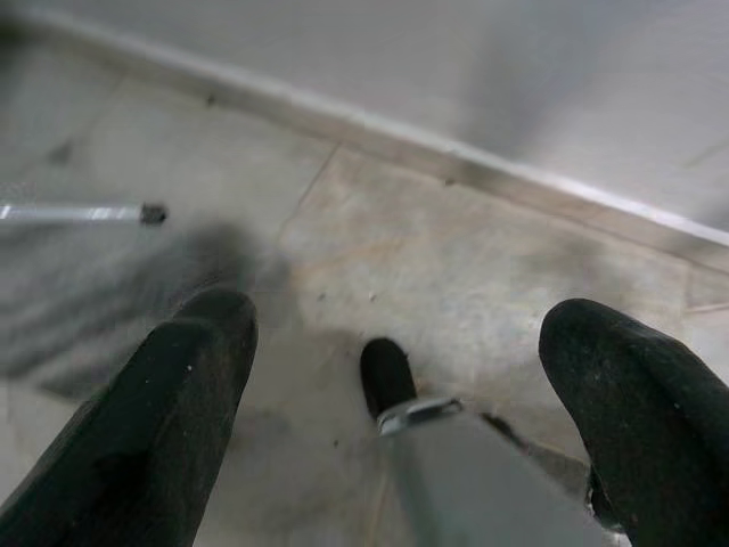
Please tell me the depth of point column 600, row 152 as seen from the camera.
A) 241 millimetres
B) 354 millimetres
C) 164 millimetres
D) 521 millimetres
D)
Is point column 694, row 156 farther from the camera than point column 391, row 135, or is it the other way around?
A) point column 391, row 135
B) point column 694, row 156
A)
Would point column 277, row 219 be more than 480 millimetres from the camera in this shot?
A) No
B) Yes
B)
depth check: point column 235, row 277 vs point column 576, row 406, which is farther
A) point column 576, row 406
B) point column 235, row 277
B)
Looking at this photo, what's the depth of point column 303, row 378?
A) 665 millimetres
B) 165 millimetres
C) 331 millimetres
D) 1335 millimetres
A)
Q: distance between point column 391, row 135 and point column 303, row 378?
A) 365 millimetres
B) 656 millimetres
A)
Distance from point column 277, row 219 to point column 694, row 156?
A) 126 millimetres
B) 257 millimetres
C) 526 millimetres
C)
